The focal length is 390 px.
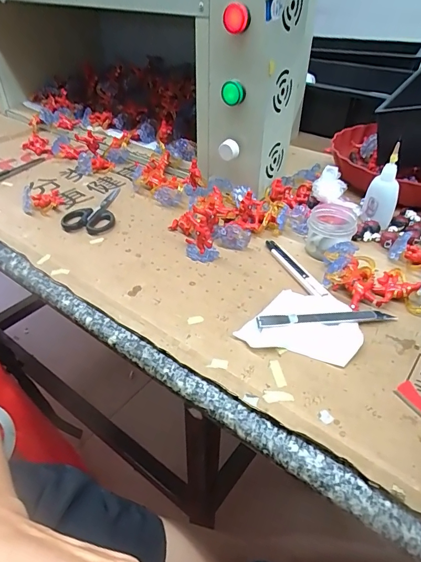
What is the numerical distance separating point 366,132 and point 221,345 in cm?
51.9

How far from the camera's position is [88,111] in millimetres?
805

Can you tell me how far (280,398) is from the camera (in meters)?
0.30

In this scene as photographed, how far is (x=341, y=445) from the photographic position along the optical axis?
27.3cm

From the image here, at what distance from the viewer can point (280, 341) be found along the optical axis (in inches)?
13.52

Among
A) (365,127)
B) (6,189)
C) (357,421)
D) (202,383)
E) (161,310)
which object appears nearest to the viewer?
(357,421)

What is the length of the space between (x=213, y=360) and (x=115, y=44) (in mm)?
1022

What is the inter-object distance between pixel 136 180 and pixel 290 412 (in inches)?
16.85

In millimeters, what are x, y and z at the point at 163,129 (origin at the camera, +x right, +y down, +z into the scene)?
(-81, -260, 668)

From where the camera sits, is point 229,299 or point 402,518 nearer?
point 402,518

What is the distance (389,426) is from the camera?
0.29 meters

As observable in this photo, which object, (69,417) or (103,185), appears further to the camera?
(69,417)

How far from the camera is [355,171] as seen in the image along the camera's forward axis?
1.869 feet

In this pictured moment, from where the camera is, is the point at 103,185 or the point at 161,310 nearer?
the point at 161,310

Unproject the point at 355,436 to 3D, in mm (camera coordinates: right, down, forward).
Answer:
(104, 112, 279)

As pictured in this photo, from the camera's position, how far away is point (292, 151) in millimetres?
742

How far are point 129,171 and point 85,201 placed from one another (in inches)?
4.97

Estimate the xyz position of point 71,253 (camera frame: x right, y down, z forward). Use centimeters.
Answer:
(-16.7, -3.2, 46.5)

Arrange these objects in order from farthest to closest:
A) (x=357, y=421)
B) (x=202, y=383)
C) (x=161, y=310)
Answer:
1. (x=161, y=310)
2. (x=202, y=383)
3. (x=357, y=421)

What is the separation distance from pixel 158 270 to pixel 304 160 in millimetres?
448

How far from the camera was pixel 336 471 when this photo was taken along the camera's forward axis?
0.881ft

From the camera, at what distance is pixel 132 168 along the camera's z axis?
66.8 centimetres

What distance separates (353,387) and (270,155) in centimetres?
35.8
